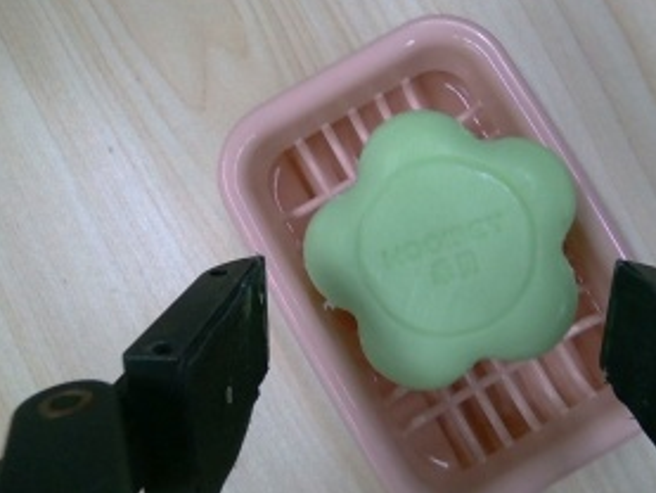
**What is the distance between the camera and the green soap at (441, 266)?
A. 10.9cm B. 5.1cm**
A

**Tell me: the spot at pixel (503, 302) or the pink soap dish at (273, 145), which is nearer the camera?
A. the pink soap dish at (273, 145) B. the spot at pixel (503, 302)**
B

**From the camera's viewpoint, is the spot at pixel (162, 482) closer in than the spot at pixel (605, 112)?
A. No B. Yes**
B

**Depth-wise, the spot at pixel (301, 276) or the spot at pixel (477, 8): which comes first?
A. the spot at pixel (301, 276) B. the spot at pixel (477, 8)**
A

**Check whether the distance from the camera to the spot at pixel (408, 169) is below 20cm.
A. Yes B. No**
A

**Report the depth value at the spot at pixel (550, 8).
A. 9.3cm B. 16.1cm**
B

